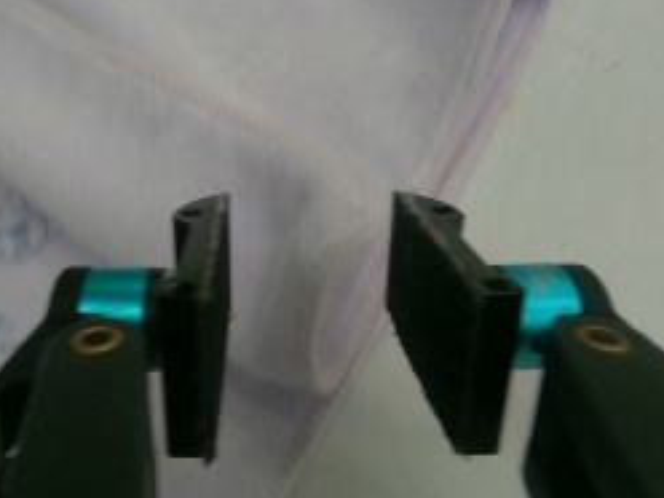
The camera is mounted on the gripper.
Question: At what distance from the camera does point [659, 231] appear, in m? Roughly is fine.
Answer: 0.16 meters.

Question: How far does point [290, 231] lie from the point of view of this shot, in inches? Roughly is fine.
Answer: 5 inches.

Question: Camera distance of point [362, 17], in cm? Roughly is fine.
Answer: 19 centimeters.

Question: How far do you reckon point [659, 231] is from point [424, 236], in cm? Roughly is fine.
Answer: 9 centimeters.

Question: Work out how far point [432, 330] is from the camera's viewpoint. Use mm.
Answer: 86 millimeters.

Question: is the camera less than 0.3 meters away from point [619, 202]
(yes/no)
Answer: Yes.

